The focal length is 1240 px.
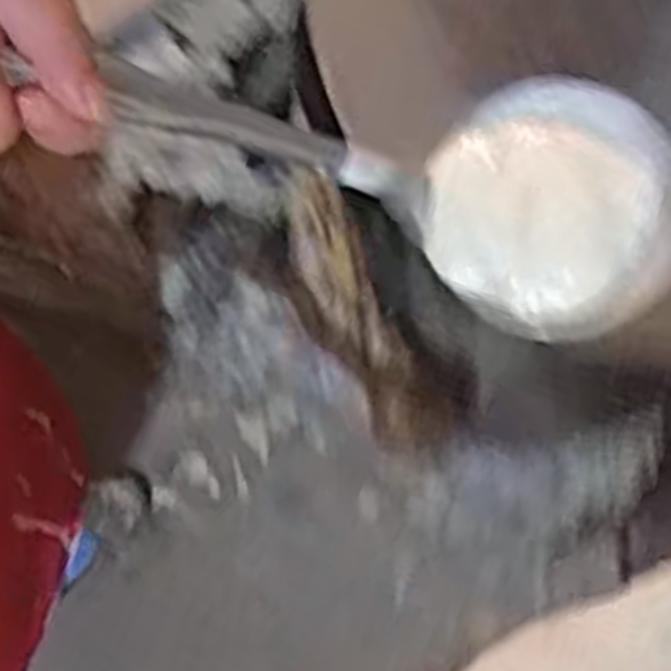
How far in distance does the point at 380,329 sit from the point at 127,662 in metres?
0.748

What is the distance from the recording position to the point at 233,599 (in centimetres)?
144.7

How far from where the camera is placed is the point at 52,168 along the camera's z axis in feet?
3.011

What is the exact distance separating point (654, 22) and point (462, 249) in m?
0.331

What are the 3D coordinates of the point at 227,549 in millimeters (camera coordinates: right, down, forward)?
(-126, 248, 1463)

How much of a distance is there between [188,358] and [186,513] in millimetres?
189

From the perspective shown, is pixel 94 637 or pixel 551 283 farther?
pixel 94 637

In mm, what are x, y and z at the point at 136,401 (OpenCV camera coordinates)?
(-244, 80, 1525)

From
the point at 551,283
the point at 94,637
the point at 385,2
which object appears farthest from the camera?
the point at 94,637

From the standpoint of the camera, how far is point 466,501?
4.643 ft

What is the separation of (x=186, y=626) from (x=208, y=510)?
13.4 centimetres

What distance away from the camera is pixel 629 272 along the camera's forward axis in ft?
1.530

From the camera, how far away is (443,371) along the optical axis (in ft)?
2.614

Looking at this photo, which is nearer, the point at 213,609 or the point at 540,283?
the point at 540,283

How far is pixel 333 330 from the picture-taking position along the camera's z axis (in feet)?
3.025

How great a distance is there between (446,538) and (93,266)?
0.575 m

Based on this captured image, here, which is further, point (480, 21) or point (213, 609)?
point (213, 609)

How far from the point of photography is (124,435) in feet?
4.942

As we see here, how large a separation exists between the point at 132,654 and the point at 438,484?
1.309 ft

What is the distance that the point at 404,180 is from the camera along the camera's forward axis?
1.547 feet

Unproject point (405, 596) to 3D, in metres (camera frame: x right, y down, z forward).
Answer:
(0.078, 0.292, 1.428)

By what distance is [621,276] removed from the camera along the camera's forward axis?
0.466 metres

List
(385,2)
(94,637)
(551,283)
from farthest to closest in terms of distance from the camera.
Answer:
(94,637), (385,2), (551,283)
